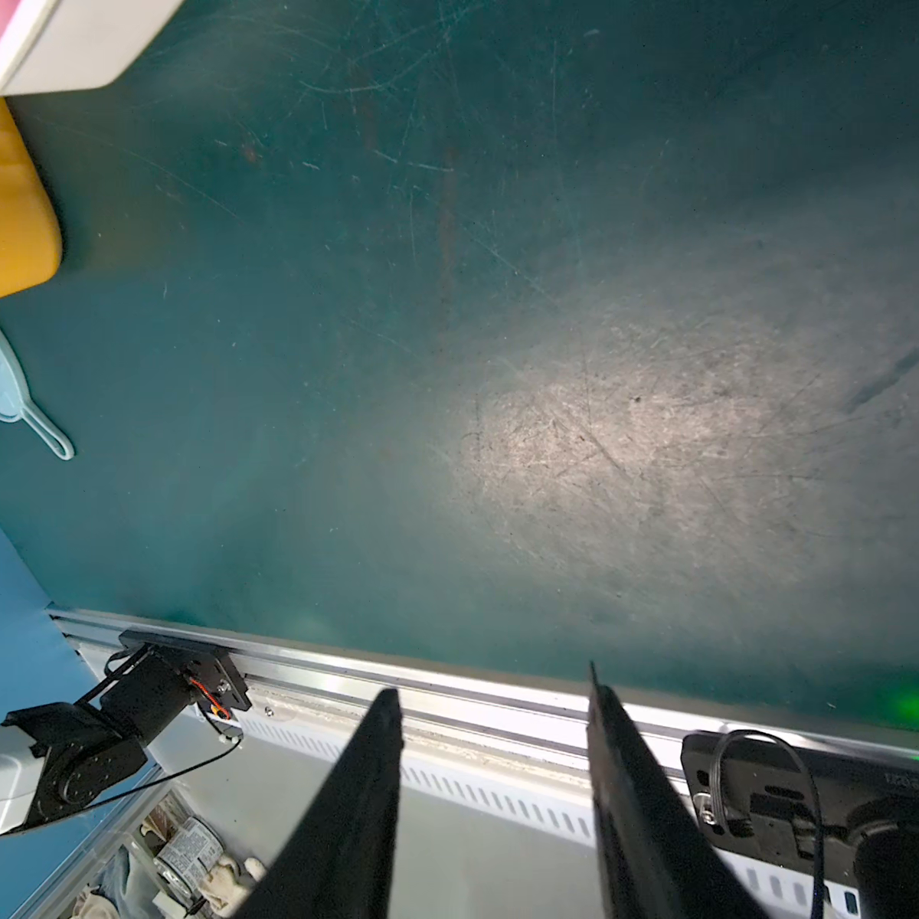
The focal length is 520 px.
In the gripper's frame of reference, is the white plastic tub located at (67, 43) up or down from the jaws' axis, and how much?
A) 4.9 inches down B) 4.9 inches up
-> B) 4.9 inches up
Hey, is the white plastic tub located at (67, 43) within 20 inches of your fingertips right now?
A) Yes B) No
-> A) Yes
